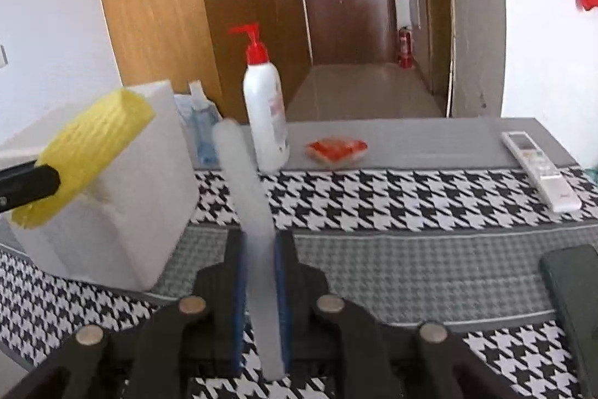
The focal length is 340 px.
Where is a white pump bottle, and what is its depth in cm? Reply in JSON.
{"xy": [265, 108], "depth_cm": 42.1}
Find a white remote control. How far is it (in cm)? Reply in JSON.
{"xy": [540, 171], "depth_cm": 31.0}
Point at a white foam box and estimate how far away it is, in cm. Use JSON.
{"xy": [126, 218], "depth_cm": 26.8}
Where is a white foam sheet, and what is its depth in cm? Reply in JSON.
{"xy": [247, 218], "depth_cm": 12.1}
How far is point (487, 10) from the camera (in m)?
1.124
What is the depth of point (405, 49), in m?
3.272
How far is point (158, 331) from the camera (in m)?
0.067
